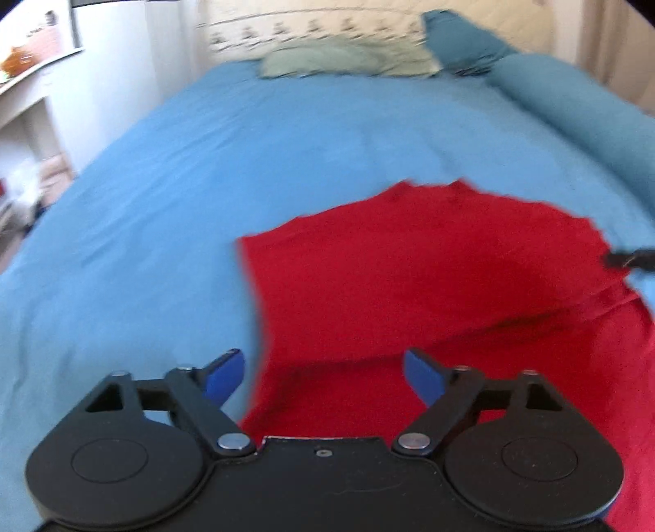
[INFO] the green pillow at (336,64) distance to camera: 868 mm
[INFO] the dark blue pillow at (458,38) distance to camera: 947 mm
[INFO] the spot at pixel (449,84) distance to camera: 876 mm
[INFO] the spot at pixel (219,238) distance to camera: 306 mm
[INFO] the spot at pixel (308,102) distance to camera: 659 mm
